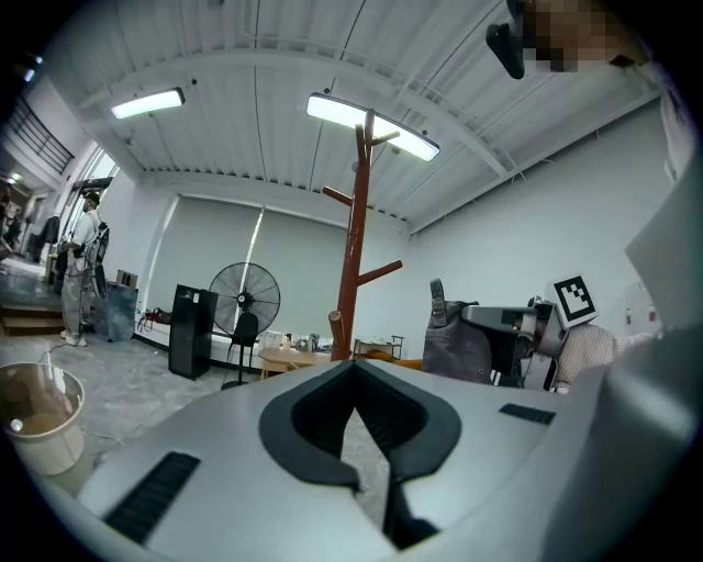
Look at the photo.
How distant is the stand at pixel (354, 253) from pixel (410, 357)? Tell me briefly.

The distance is about 2.87 metres.

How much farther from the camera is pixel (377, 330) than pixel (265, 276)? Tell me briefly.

About 1.08 metres.

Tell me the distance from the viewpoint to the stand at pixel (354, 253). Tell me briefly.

Somewhere near 0.31 metres.

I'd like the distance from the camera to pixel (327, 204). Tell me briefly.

Roughly 2.65 metres from the viewpoint.

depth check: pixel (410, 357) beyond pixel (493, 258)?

yes

